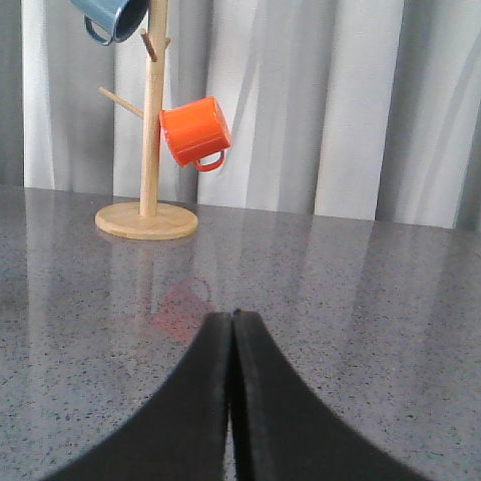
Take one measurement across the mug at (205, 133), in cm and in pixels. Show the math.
True size ~ 7.4 cm
Edges: (169, 146), (227, 127)
Apparent size = sqrt((227 - 169)**2 + (146 - 127)**2) = 61 px
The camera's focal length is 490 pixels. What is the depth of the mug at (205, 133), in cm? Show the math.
Distance = focal length * true size / apparent size = 490 * 7.4 / 61 = 59.4 cm
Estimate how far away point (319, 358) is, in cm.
37.9
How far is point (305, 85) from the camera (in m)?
0.725
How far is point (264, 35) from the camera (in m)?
0.677
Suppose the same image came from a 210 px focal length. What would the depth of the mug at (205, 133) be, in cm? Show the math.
Distance = focal length * true size / apparent size = 210 * 7.4 / 61 = 25.5 cm
